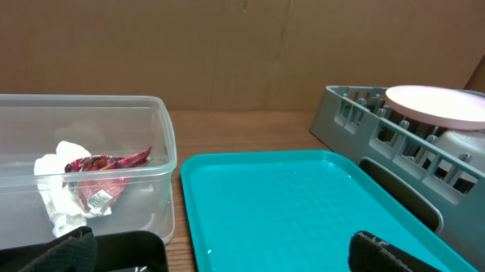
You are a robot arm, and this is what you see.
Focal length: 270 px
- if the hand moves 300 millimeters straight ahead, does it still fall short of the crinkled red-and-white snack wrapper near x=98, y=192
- No
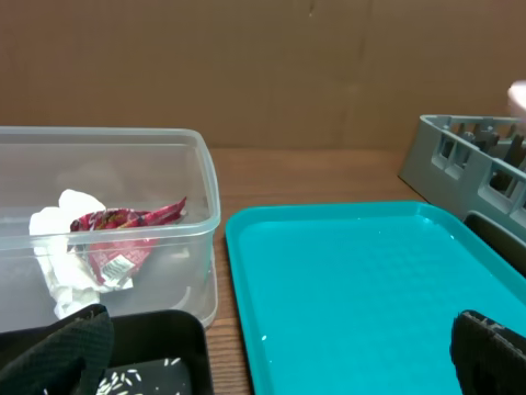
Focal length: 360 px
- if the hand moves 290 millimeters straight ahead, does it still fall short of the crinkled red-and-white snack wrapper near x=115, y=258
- No
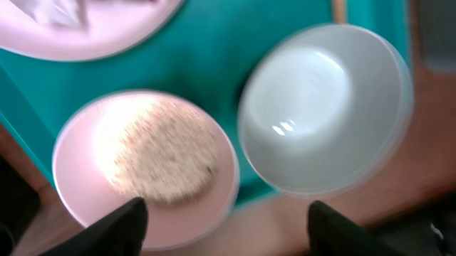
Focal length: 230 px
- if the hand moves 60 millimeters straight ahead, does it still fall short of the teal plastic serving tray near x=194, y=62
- Yes
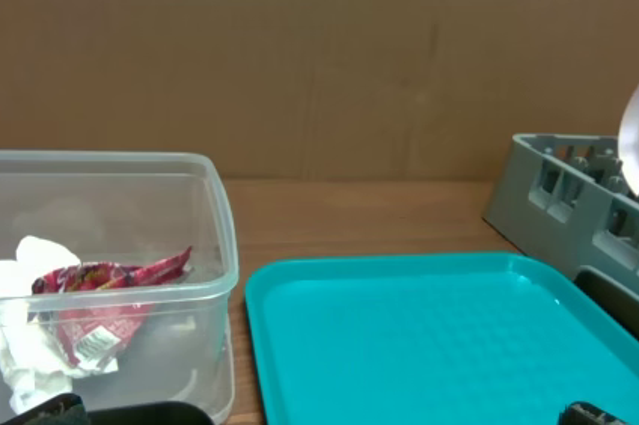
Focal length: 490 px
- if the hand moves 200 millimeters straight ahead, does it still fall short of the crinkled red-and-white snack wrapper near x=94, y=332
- No
